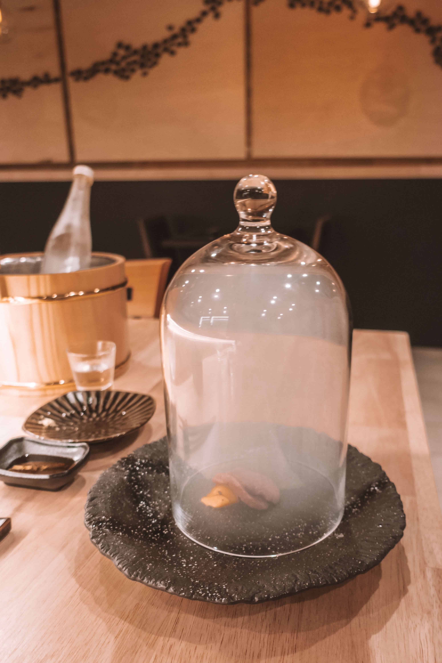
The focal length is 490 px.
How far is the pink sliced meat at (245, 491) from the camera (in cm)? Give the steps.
Opposite edges: (217, 473), (267, 508)
Actual span: about 5.3 cm
Span in pixels = sqrt((267 - 217)^2 + (508 - 473)^2) = 61 px
Depth = focal length * actual span / span in pixels = 490 * 5.3 / 61 = 42.6 cm
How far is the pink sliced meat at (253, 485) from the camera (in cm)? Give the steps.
Opposite edges: (232, 475), (279, 494)
Actual span: about 4.5 cm
Span in pixels = sqrt((279 - 232)^2 + (494 - 475)^2) = 51 px
Depth = focal length * actual span / span in pixels = 490 * 4.5 / 51 = 43.2 cm
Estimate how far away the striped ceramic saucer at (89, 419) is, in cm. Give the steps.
Opposite edges: (26, 419), (152, 416)
Actual span: about 17.2 cm
Span in pixels = sqrt((152 - 26)^2 + (419 - 416)^2) = 126 px
Depth = focal length * actual span / span in pixels = 490 * 17.2 / 126 = 66.9 cm
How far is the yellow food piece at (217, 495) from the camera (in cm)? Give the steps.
Opposite edges: (201, 498), (238, 498)
Actual span: about 3.3 cm
Span in pixels = 238 - 201 = 37 px
Depth = focal length * actual span / span in pixels = 490 * 3.3 / 37 = 43.7 cm
